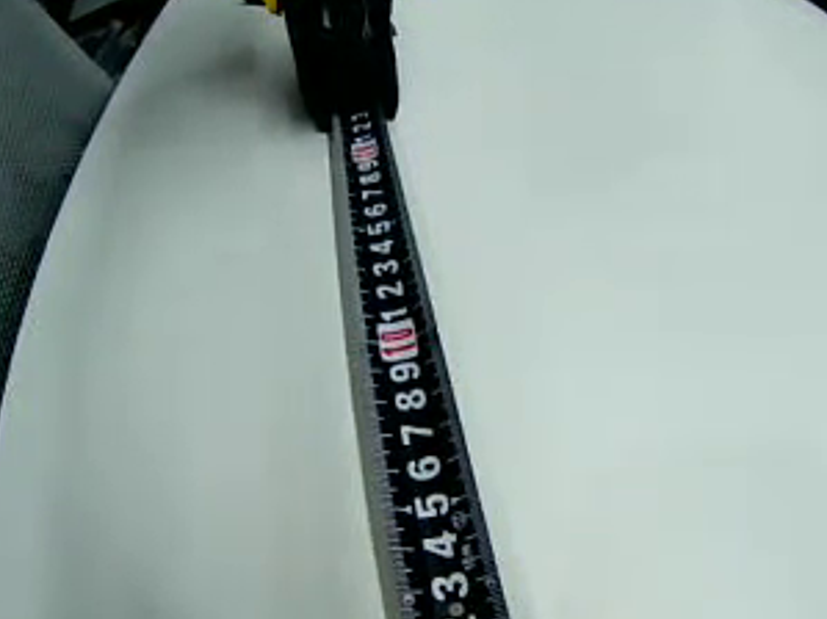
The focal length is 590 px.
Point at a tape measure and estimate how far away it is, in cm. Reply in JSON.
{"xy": [432, 545], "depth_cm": 13.5}
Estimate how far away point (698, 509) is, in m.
0.146
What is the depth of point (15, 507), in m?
0.152
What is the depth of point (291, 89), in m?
0.270
